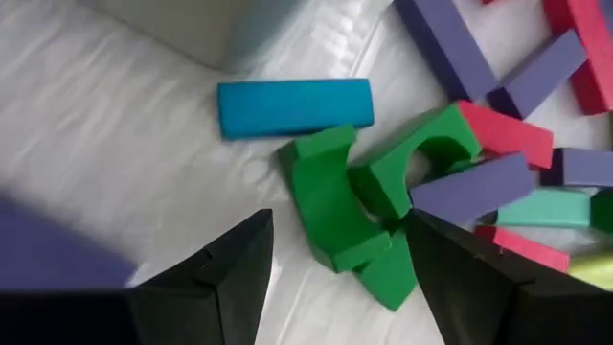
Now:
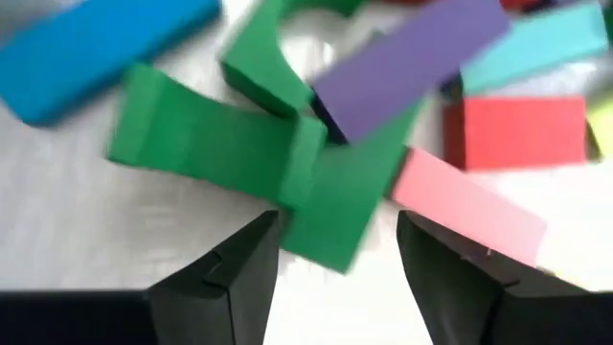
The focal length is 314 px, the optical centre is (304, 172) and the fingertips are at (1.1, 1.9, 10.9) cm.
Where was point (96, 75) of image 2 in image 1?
[283, 126]
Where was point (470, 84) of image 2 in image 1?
[502, 219]
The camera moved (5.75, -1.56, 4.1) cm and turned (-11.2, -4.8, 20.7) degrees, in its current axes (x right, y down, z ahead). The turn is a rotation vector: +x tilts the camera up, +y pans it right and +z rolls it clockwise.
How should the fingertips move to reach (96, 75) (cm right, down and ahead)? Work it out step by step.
Match in image 1: (283, 126)
Lens distortion: small
With the camera's turn undone = (283, 126) rotated by (11.2, 4.8, -20.7) degrees = (282, 69)
Disparity in x = 282 - 96 = 186 px
Pixels from centre = 282 - 304 = -22 px
Depth = (focal length * move right - pixels from centre * move ahead) / disparity = (314 * 5.75 - (-22) * 4.1) / 186 = (1805.5 - (-90.2)) / 186 = 1895.7 / 186 = 10.2 cm
Right of the camera ≈ -6.9 cm
Down from the camera ≈ -3.2 cm
From the fingertips = (right, down, depth) - fingertips = (-6.9, -3.2, 10.2) - (1.1, 1.9, 10.9) = (-8.0, -5.1, -0.7) cm
Between the fingers? no
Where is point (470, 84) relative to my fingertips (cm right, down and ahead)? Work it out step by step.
Match in image 1: (502, 219)
Lens distortion: small
With the camera's turn undone = (502, 219) rotated by (11.2, 4.8, -20.7) degrees = (536, 76)
Disparity in x = 536 - 470 = 66 px
Pixels from centre = 536 - 304 = 232 px
Depth = (focal length * move right - pixels from centre * move ahead) / disparity = (314 * 5.75 - 232 * 4.1) / 66 = (1805.5 - 951.2) / 66 = 854.3 / 66 = 12.9 cm
Right of the camera = (x - centre x) * depth / focal length = (470 - 304) * 12.9 / 314 = 6.8 cm
Down from the camera = (y - centre y) * depth / focal length = (84 - 172) * 12.9 / 314 = -3.6 cm
From the fingertips = (right, down, depth) - fingertips = (6.8, -3.6, 12.9) - (1.1, 1.9, 10.9) = (5.7, -5.5, 2.0) cm
Between the fingers? no
